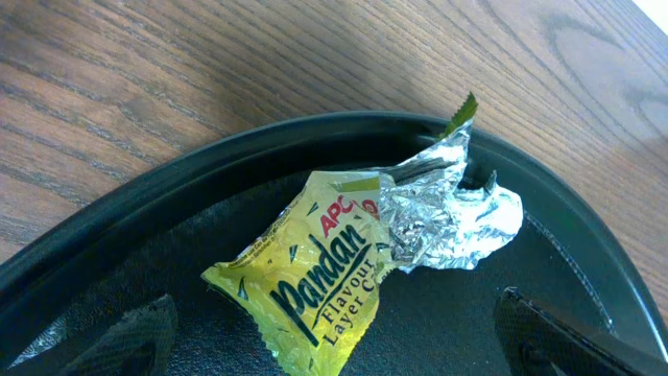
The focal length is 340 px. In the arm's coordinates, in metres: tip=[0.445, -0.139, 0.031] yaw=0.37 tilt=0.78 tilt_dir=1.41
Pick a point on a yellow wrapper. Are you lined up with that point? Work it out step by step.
Yellow wrapper: pixel (318, 273)
Where the gripper would land if it went straight down: (326, 306)
Gap right in the image ≈ -0.003 m
Gap up in the image ≈ 0.010 m
Image right, in the arm's axes = (cos(yaw), sin(yaw)) = (cos(0.37), sin(0.37)) = (0.932, 0.362)
Image up, in the arm's axes = (-sin(yaw), cos(yaw)) = (-0.362, 0.932)
Move = gap right * image right + gap up * image up = -0.003 * (0.932, 0.362) + 0.010 * (-0.362, 0.932) = (-0.006, 0.008) m
New position = tip + move = (0.445, -0.139) + (-0.006, 0.008) = (0.439, -0.131) m
Length of the move = sqrt((-0.006)^2 + 0.008^2) = 0.010 m
Lined up (within 0.02 m)? 0.010 < 0.02, so yes
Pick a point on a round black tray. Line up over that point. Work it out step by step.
Round black tray: pixel (95, 240)
Where the gripper would land if it went straight down: (326, 306)
Gap right in the image ≈ -0.061 m
Gap up in the image ≈ 0.017 m
Image right, in the arm's axes = (cos(yaw), sin(yaw)) = (cos(0.37), sin(0.37)) = (0.932, 0.362)
Image up, in the arm's axes = (-sin(yaw), cos(yaw)) = (-0.362, 0.932)
Move = gap right * image right + gap up * image up = -0.061 * (0.932, 0.362) + 0.017 * (-0.362, 0.932) = (-0.063, -0.006) m
New position = tip + move = (0.445, -0.139) + (-0.063, -0.006) = (0.382, -0.145) m
Length of the move = sqrt((-0.063)^2 + (-0.006)^2) = 0.063 m
Lined up before the move (within 0.02 m)? 0.063 >= 0.02, so no
